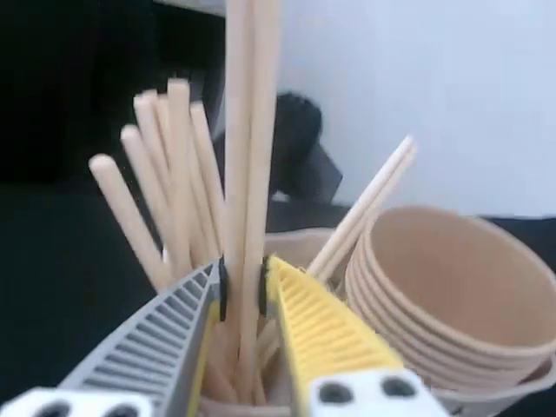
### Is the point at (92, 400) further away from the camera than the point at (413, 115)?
no

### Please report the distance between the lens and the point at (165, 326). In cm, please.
9.5

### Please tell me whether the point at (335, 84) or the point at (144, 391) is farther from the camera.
point at (335, 84)

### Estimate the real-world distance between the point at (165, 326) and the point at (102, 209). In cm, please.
30.1

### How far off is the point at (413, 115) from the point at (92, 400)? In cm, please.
93.4

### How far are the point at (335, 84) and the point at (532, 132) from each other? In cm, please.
56.0

